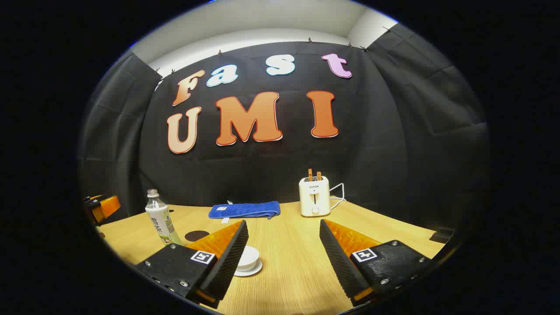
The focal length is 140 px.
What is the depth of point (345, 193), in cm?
76.4
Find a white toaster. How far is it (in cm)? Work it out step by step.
Position in the image: (314, 197)
Edges: (299, 197), (329, 195)
Apparent size = √((329 − 299)² + (197 − 195)²) = 30 px
True size ≈ 11.8 cm
Depth = focal length × true size / apparent size = 140 × 11.8 / 30 = 55.1 cm
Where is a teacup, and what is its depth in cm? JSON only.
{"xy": [248, 259], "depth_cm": 20.3}
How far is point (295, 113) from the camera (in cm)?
73.2
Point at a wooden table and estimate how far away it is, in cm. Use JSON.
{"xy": [297, 262], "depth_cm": 23.2}
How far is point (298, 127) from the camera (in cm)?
73.9
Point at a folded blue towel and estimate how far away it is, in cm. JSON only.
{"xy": [245, 210], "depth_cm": 58.8}
